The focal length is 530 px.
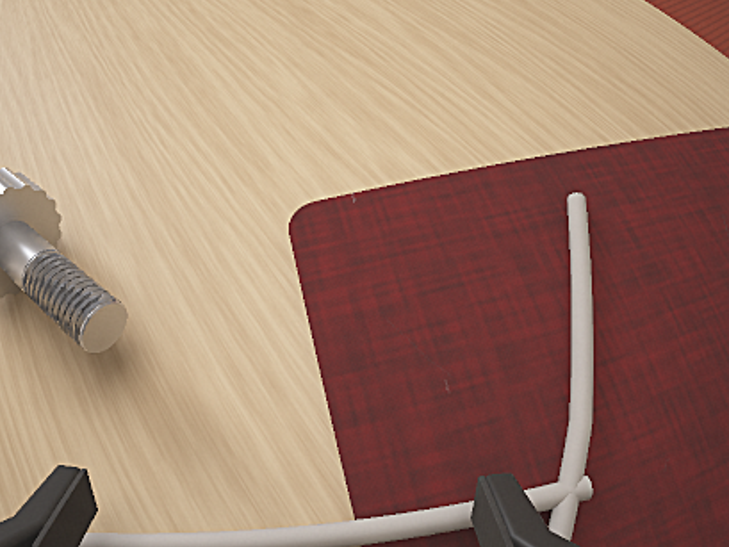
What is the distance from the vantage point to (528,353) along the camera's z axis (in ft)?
0.437

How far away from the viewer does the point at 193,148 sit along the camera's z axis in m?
0.177

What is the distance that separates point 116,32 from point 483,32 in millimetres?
176

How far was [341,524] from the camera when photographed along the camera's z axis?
0.108m

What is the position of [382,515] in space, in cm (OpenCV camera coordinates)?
(0.5, 5.6, 11.3)

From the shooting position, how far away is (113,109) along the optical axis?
192 millimetres

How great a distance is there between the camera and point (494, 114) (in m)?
0.183

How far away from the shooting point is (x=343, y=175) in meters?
0.168

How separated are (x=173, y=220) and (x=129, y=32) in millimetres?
130

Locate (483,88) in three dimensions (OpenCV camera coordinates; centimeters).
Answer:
(4.6, -7.1, 19.0)

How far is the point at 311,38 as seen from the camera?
0.210 m

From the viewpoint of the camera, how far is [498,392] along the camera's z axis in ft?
0.420

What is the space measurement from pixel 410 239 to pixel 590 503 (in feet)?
0.287

